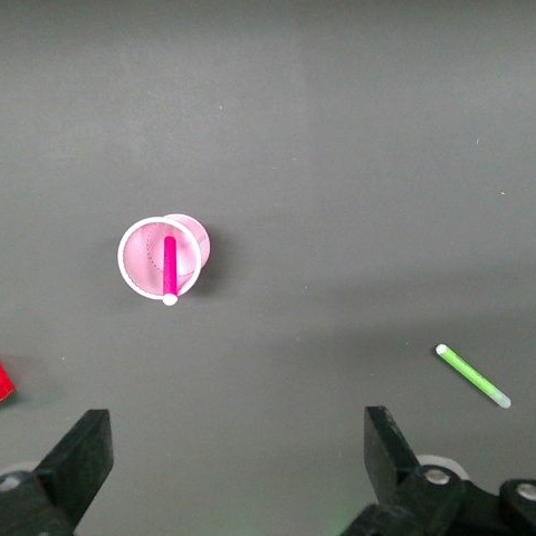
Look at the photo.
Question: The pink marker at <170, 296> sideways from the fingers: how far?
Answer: 9.2 cm to the left, approximately.

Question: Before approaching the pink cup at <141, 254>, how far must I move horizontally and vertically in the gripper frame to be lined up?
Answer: It's 14.1 cm to the left and 5.3 cm up in the gripper's frame.

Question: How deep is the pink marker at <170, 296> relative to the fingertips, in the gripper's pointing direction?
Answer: Roughly 29.4 cm.

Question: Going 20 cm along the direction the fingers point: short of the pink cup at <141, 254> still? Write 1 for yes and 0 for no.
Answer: 1

